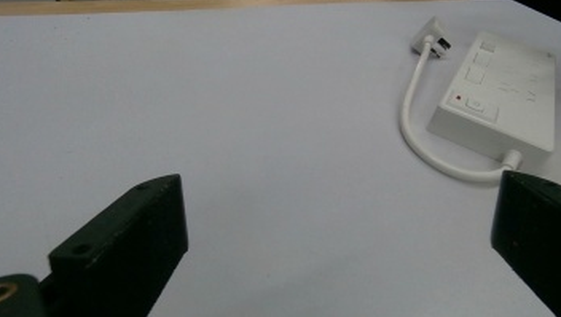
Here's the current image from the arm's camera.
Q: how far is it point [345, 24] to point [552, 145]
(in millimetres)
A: 274
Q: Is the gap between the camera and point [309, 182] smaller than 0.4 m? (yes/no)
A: Yes.
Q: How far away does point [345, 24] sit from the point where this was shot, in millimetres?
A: 429
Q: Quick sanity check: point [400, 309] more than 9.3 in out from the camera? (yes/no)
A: No.
